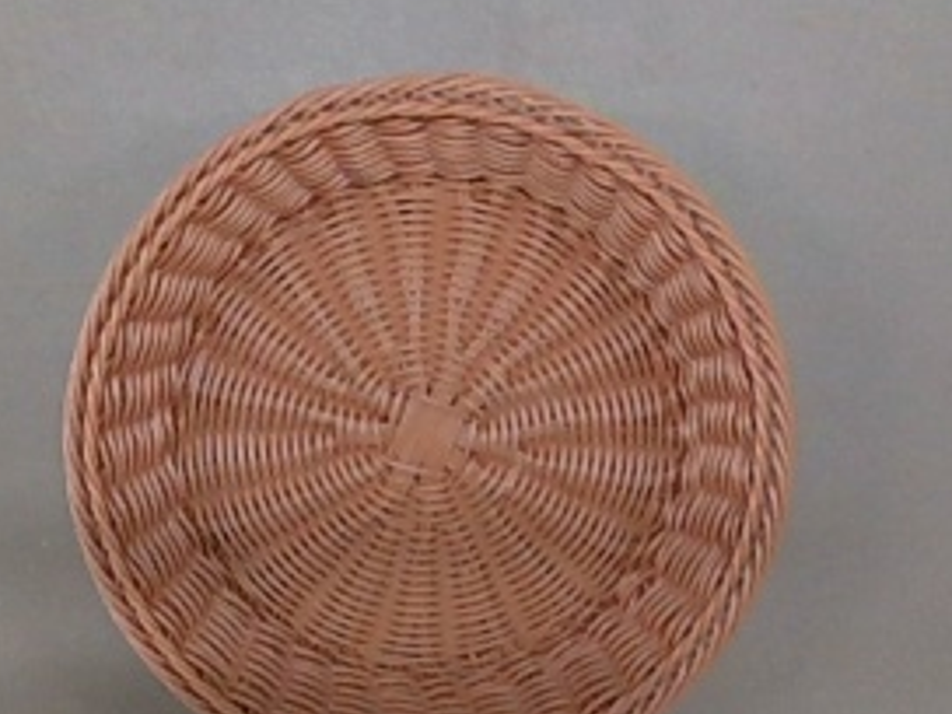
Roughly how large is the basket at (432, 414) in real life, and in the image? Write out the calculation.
Physical size ≈ 29.1 cm
Edges: (175, 689), (684, 179)
Size in pixels = √((684 - 175)² + (689 - 179)²) = 721 px
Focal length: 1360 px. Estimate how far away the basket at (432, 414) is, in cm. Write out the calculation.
Depth = focal length · physical size / size in pixels = 1360 · 29.1 / 721 = 54.9 cm
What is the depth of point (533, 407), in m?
0.585
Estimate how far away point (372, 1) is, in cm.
57.5
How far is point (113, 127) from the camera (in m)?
0.583
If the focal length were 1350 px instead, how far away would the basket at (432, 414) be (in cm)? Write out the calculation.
Depth = focal length · physical size / size in pixels = 1350 · 29.1 / 721 = 54.5 cm
